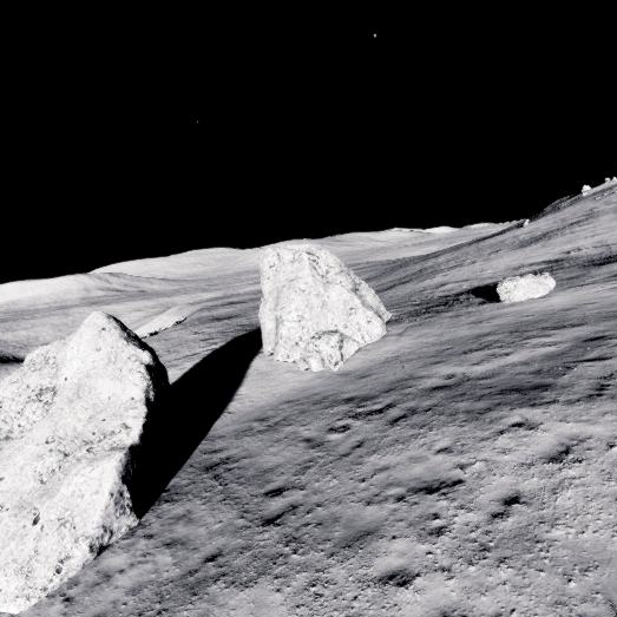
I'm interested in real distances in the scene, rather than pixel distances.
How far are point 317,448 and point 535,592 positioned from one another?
6.31 m

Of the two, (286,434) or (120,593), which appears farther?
(286,434)

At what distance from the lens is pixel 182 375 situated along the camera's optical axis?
2572 cm

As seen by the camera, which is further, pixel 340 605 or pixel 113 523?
pixel 113 523

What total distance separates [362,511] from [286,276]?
1329 cm

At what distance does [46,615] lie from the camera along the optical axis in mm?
7978

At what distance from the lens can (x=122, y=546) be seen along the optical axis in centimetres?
940

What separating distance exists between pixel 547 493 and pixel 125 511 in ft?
31.3

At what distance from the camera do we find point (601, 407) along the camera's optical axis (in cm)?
800

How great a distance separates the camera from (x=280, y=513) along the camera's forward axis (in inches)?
337

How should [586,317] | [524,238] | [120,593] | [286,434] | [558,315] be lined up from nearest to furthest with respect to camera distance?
[120,593], [286,434], [586,317], [558,315], [524,238]

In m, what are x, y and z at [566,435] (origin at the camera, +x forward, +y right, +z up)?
(7.47, 5.07, -2.50)

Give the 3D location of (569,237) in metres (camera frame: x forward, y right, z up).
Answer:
(34.51, 24.14, 6.55)

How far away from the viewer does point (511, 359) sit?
1220cm

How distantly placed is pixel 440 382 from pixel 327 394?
4.39m

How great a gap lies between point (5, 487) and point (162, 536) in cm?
441

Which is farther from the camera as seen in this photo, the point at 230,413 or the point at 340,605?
the point at 230,413

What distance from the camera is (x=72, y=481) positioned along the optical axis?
9615 millimetres

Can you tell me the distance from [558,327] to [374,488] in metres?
9.92

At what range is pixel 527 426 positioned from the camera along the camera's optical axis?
26.5ft

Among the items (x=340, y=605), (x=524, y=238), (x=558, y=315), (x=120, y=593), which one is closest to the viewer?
(x=340, y=605)

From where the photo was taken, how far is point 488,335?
14.8 metres

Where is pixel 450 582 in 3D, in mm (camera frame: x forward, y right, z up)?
(5620, 2056, -3967)
